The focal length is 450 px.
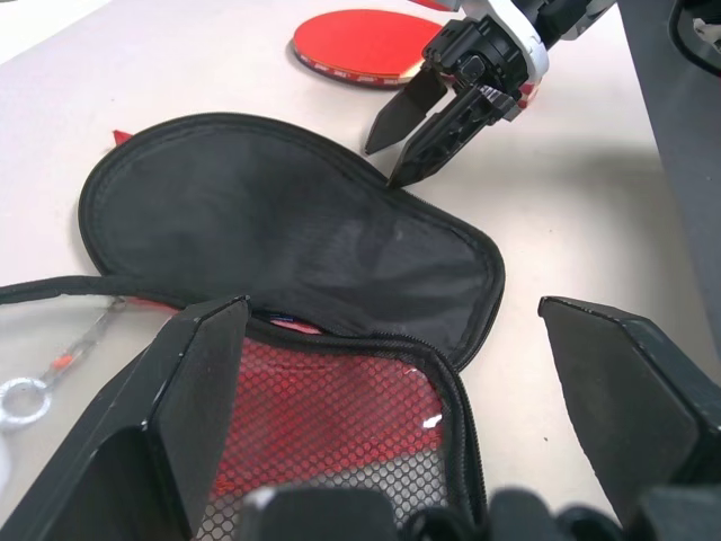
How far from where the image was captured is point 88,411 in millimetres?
61

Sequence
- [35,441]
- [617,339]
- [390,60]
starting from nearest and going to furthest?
[617,339] → [35,441] → [390,60]

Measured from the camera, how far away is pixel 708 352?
238 millimetres

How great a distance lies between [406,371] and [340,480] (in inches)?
2.27

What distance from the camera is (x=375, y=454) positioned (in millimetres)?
176

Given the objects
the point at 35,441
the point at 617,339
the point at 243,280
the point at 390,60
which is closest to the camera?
the point at 617,339

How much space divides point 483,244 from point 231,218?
157 millimetres

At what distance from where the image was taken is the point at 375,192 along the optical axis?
29.9cm

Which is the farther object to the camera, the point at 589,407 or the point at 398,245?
the point at 398,245

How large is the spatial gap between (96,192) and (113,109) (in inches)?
4.59

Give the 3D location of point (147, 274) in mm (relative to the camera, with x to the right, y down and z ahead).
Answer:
(-114, 1, 241)

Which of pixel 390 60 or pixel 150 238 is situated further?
pixel 390 60

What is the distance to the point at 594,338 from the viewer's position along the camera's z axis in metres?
0.082

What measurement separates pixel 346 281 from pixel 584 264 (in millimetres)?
147

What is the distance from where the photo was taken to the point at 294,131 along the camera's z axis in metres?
0.326

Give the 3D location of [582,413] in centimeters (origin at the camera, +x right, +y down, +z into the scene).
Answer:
(4.3, 2.7, 8.6)

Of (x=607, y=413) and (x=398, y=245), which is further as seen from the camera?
(x=398, y=245)

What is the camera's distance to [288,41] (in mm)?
460

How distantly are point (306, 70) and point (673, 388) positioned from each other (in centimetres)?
42.3

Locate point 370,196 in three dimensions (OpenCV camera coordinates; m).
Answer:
(0.008, -0.051, 0.300)

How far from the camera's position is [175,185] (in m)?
0.290

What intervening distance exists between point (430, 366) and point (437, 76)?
20.0 centimetres

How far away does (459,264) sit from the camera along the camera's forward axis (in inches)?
10.44
